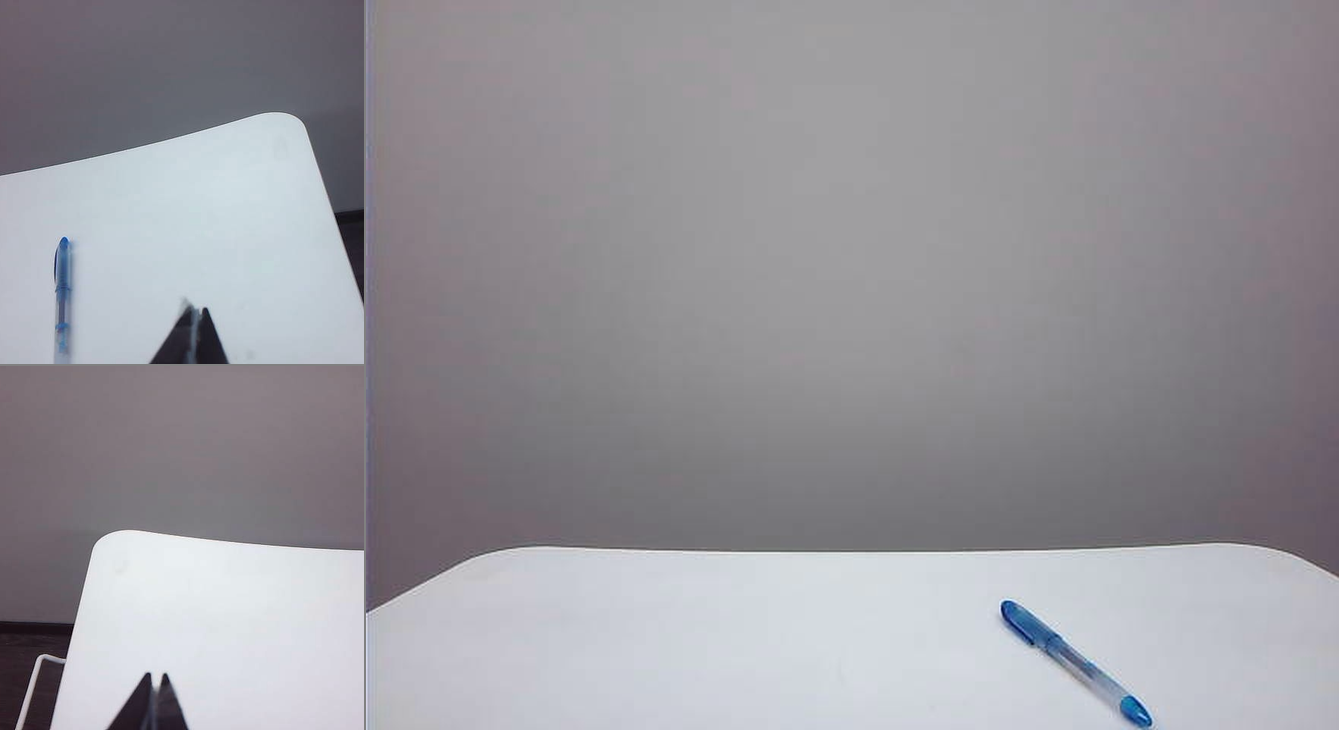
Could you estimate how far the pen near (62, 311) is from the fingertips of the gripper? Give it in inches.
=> 10.3
